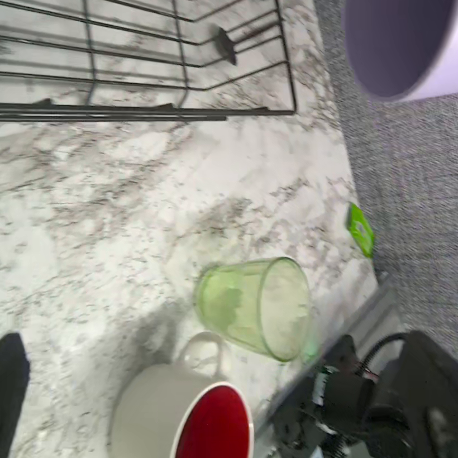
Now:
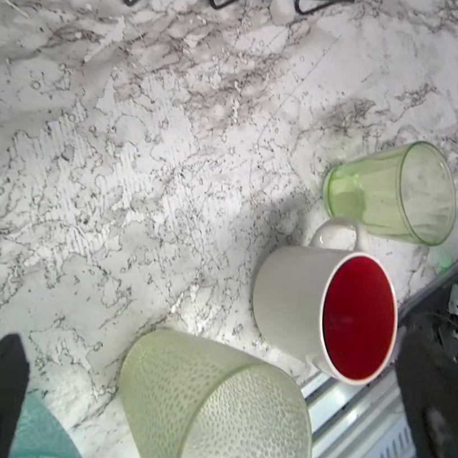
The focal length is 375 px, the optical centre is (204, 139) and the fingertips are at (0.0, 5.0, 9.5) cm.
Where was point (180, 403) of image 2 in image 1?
out of view
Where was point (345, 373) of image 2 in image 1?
out of view
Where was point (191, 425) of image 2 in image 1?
out of view
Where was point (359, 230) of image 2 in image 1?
[223, 348]
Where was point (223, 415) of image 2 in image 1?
out of view
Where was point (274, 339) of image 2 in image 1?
out of view
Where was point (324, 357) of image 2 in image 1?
out of view
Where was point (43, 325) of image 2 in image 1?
out of view
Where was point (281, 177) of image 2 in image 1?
[153, 289]
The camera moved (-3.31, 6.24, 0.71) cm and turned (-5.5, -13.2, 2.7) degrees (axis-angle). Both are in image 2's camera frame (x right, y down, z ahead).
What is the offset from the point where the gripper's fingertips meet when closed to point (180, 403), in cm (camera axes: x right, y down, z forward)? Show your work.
Match in image 1: out of view, so can't triangulate
Depth ≈ 17.5 cm
Right of the camera ≈ -1.1 cm
Down from the camera ≈ 11.5 cm
Offset = (right, down, depth) − fingertips = (-1.1, 11.5, 17.5) − (0.0, 5.0, 9.5) = (-1.1, 6.5, 8.0) cm
Between the fingers? no
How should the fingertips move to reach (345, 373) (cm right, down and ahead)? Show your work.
Match in image 1: out of view, so can't triangulate
Depth ≈ 26.2 cm
Right of the camera ≈ 9.8 cm
Down from the camera ≈ 15.3 cm
Offset = (right, down, depth) − fingertips = (9.8, 15.3, 26.2) − (0.0, 5.0, 9.5) = (9.8, 10.3, 16.7) cm
Between the fingers? no
